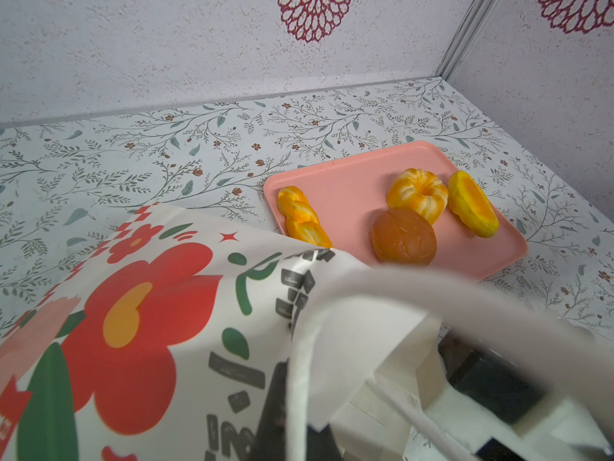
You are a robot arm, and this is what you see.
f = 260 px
Pick the farther one: the pink tray @ (344, 187) or the surface at (243, 58). surface at (243, 58)
Compute the depth of the surface at (9, 150) in camera coordinates. Measure in meters. Round it. 0.37
What is the depth value of the surface at (431, 158) in meters? Round it. 0.54
Seen from the camera, which is farther off, the surface at (187, 125) or the surface at (26, 266)? surface at (187, 125)
how far away is the surface at (313, 49) from the camera in this shot
Measure in meters. Round it. 0.58
